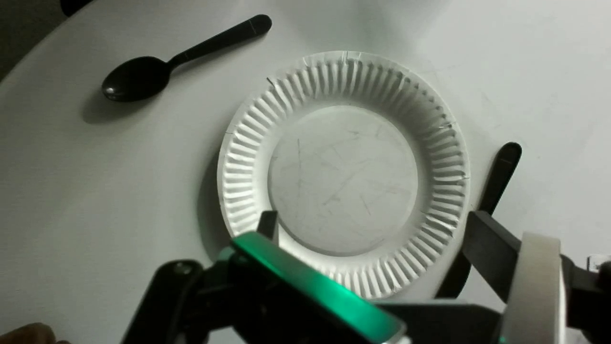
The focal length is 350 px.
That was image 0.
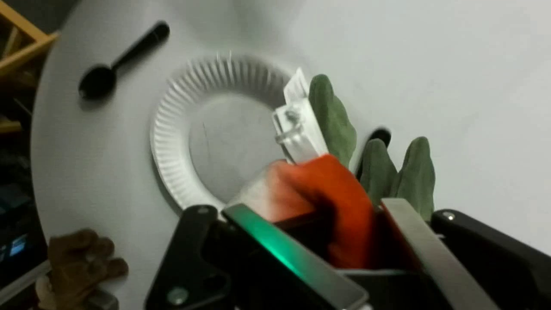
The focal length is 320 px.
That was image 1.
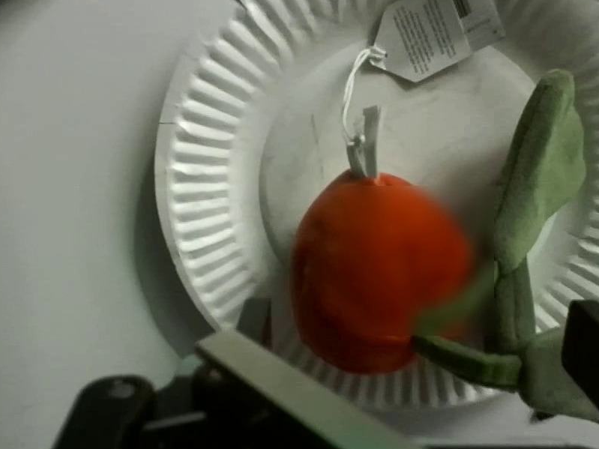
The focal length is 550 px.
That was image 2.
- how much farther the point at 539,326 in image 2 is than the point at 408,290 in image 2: 4.8 cm
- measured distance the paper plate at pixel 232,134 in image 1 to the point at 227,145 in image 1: 1.6 cm
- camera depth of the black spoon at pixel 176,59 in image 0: 31.8 cm
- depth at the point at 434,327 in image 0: 8.5 cm
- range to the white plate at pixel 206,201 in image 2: 26.3 cm
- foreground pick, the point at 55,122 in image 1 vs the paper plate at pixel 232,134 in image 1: the paper plate at pixel 232,134 in image 1
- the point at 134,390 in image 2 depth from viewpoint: 10.2 cm
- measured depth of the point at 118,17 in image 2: 24.8 cm
